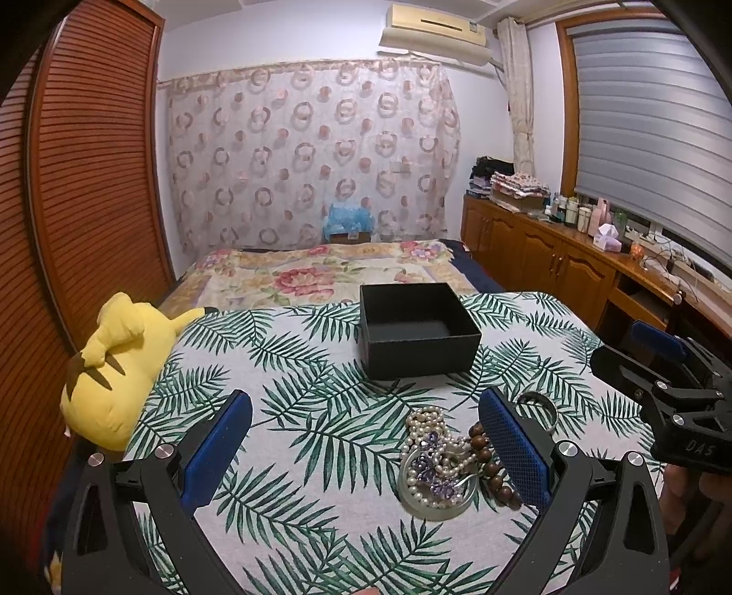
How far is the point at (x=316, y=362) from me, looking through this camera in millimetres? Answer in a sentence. I'd say 339 mm.
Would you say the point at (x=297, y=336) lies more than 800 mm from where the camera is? no
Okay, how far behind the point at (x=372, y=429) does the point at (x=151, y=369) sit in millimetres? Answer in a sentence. Depth difference is 240 mm.
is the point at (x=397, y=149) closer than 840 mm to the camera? no
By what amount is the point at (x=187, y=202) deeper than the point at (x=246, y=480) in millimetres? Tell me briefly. About 1572 mm further away.
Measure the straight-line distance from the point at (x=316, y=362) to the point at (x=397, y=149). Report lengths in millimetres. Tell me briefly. Around 2039 mm, point to point.
